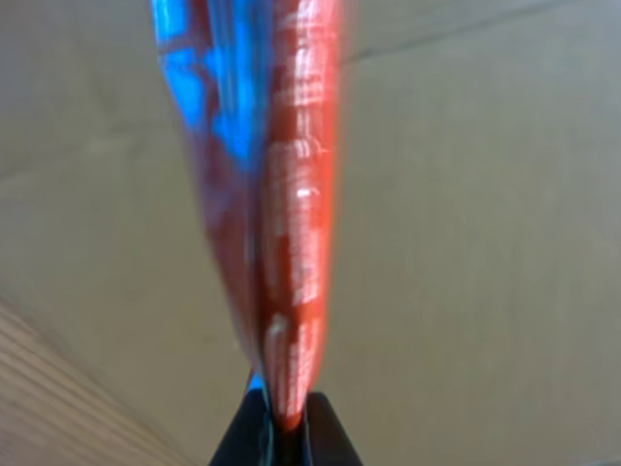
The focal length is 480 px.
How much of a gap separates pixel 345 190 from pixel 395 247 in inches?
2.47

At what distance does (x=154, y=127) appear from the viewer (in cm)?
23.3

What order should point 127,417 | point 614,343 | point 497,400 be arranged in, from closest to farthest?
point 127,417 → point 614,343 → point 497,400

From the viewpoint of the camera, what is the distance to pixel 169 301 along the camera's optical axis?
318 millimetres

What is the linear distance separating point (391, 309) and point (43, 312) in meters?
0.241

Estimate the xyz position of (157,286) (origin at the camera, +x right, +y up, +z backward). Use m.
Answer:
(-0.099, -0.034, -0.306)

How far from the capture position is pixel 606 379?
0.492 metres

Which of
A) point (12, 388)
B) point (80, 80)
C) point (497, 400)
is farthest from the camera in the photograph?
point (497, 400)

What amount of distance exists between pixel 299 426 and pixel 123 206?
21.3 cm

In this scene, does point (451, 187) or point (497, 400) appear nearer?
point (451, 187)

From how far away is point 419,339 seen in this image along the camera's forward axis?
391mm

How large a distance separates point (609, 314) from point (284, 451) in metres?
0.419

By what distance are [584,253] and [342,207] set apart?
0.626ft

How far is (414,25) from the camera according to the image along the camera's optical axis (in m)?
0.219

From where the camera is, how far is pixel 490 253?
33.3 cm

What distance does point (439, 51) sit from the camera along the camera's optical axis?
22.9 centimetres

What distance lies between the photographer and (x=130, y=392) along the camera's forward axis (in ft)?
1.239

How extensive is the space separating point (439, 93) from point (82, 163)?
184 mm

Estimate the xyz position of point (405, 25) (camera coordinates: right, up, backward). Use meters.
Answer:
(0.043, 0.093, -0.218)

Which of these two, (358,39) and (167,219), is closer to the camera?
(358,39)

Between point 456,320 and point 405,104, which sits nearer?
point 405,104

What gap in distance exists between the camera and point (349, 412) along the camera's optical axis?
0.458 meters

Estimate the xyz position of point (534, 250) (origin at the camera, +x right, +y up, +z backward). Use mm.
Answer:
(155, -12, -337)
